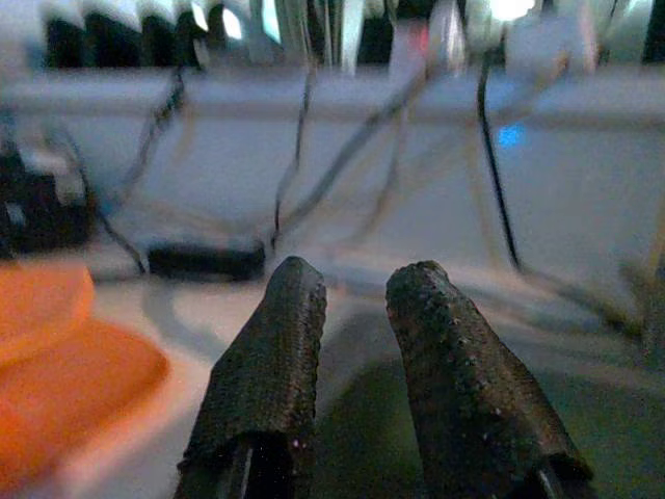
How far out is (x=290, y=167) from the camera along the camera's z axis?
0.47 m

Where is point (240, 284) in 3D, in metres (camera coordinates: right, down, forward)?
(-0.103, 0.044, 0.469)

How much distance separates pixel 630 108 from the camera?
35.5cm

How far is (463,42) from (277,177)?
0.24 meters

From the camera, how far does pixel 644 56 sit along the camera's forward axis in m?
0.44

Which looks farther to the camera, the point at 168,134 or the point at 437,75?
the point at 168,134

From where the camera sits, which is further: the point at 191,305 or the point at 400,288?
the point at 191,305

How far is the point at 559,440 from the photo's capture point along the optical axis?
55mm

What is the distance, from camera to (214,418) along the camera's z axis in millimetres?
60

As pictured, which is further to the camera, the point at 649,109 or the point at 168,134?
the point at 168,134

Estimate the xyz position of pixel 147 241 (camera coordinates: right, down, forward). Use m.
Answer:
(-0.249, -0.005, 0.557)

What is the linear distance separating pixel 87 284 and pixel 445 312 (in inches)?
9.31

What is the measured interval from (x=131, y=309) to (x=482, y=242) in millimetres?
346

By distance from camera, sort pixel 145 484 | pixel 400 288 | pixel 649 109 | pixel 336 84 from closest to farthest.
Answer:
pixel 400 288 < pixel 145 484 < pixel 649 109 < pixel 336 84

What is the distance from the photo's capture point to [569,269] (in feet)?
1.30

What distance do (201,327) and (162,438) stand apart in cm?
14.3

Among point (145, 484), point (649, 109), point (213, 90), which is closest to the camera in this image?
point (145, 484)

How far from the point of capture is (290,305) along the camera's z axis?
3.14 inches

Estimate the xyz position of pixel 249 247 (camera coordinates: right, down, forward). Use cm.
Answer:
(-9.8, 0.3, 49.7)

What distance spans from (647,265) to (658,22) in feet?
0.85

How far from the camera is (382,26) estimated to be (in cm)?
48.5

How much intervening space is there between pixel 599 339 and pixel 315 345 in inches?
15.77

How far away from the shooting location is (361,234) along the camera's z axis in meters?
0.47
